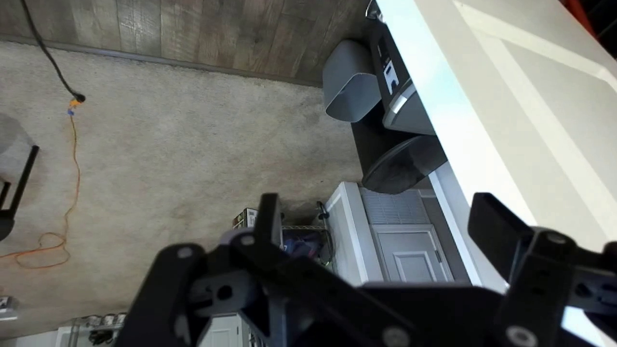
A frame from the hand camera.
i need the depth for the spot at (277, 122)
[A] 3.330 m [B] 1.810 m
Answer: [B] 1.810 m
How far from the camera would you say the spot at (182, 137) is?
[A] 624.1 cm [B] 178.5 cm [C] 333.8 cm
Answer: [B] 178.5 cm
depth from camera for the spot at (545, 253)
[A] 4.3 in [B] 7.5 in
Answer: [A] 4.3 in
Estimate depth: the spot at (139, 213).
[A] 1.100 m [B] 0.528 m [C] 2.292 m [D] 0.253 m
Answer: [C] 2.292 m
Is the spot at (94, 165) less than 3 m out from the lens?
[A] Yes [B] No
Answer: [A] Yes
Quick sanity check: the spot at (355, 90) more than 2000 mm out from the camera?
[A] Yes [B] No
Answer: [B] No
